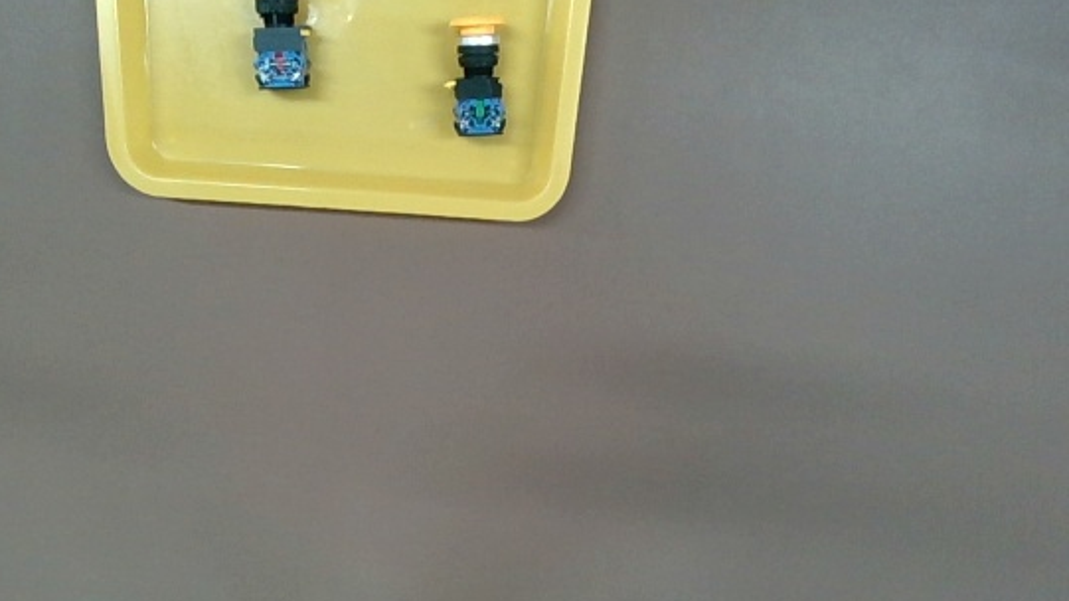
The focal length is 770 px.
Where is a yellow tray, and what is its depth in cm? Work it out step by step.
Pixel: (358, 135)
Edge pixels: (101, 70), (583, 70)
Span in the image = 583 - 101 = 482 px
Actual span ≈ 33.5 cm
Distance = focal length × actual span / span in the image = 770 × 33.5 / 482 = 53.5 cm
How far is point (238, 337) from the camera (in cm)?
62.1
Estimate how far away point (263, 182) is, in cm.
56.5
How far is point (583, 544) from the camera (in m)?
0.69
